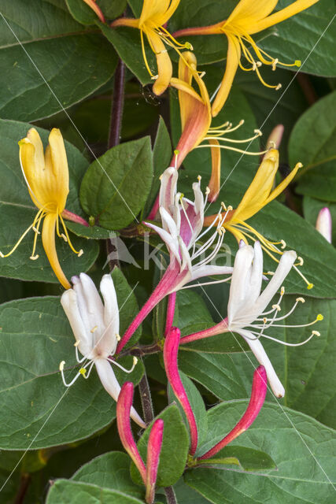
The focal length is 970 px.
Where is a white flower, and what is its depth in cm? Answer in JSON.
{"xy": [256, 305], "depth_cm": 21.4}
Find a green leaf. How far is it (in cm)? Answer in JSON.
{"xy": [159, 161], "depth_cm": 24.1}
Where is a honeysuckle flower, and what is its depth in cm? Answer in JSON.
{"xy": [181, 244], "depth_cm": 20.5}
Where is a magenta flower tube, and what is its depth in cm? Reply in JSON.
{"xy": [178, 383], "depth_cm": 20.9}
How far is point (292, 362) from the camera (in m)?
0.263
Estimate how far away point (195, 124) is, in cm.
23.5
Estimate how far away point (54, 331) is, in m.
0.220
